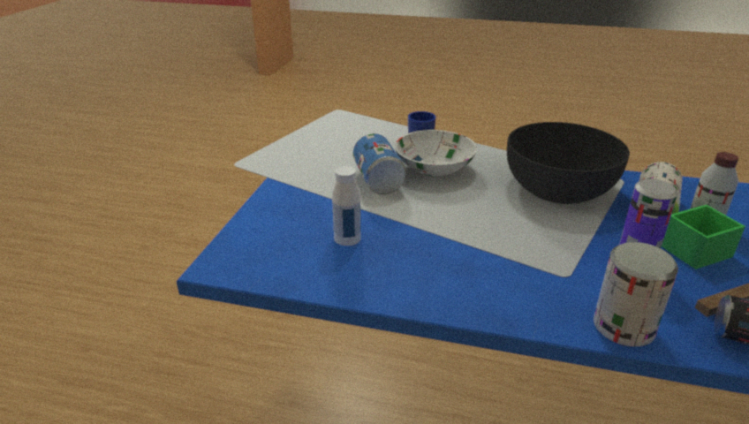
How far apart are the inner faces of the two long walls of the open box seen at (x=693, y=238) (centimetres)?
around 6 centimetres
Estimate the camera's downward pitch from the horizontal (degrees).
around 32 degrees
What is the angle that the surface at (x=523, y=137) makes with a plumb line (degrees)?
around 6 degrees
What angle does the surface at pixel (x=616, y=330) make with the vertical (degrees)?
around 0 degrees
